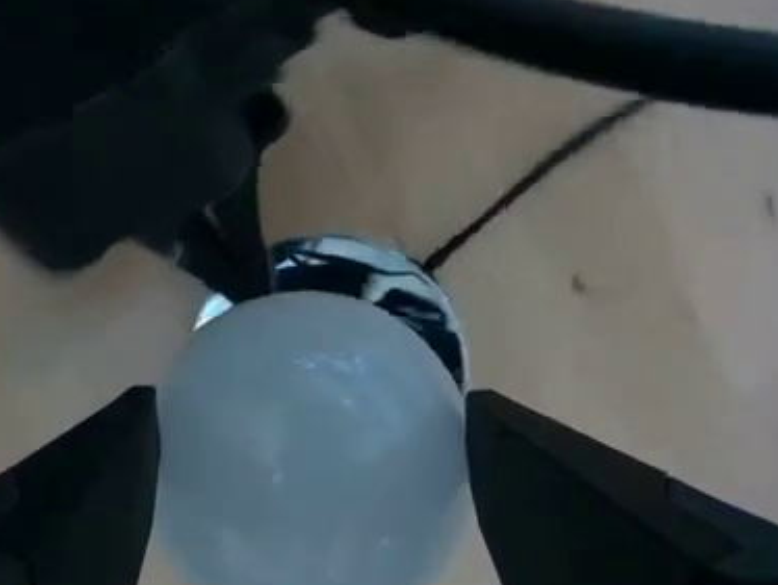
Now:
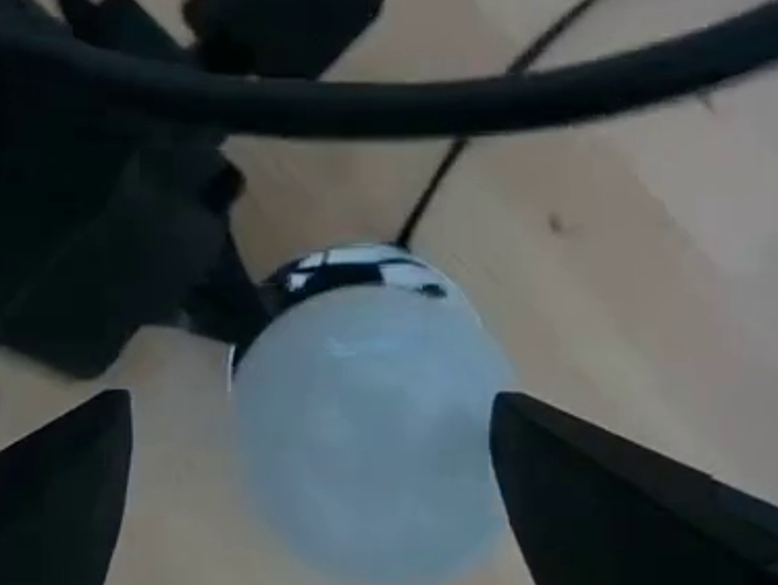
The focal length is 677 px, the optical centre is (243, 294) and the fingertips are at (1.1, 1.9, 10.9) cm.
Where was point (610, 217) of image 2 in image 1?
[638, 295]
